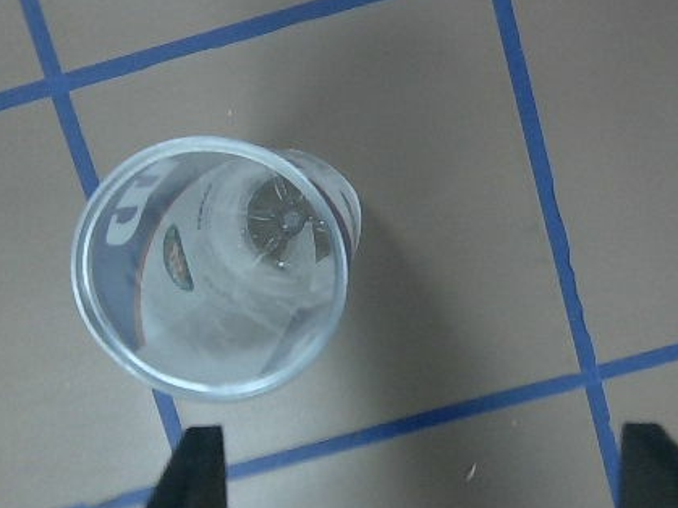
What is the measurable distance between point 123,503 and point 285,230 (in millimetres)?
188

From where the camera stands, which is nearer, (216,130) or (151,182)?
(151,182)

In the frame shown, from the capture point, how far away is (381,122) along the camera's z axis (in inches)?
16.31

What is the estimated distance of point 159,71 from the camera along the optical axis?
415 mm

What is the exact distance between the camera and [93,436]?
17.38 inches

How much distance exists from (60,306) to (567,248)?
28.7 centimetres

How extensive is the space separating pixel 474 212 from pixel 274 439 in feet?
0.569

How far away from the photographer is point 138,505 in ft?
1.463

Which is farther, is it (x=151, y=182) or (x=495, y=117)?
(x=495, y=117)

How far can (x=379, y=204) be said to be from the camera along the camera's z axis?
0.420m

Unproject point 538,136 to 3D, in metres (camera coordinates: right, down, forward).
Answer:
(0.109, -0.064, 0.412)

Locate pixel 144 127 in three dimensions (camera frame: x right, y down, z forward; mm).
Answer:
(-106, -69, 419)

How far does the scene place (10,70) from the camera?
16.44 inches

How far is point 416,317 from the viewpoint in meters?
0.427

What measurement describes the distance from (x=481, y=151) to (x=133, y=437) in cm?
25.7

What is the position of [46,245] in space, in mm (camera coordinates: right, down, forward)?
(-163, -5, 428)

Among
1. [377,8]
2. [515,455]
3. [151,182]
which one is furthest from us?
[515,455]

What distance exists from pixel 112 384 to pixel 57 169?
125 mm

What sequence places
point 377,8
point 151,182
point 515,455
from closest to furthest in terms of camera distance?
point 151,182
point 377,8
point 515,455

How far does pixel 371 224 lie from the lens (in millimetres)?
421

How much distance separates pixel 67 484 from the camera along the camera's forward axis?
1.463 feet

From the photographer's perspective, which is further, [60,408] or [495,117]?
[60,408]

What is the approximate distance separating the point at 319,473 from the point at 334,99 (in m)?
0.214
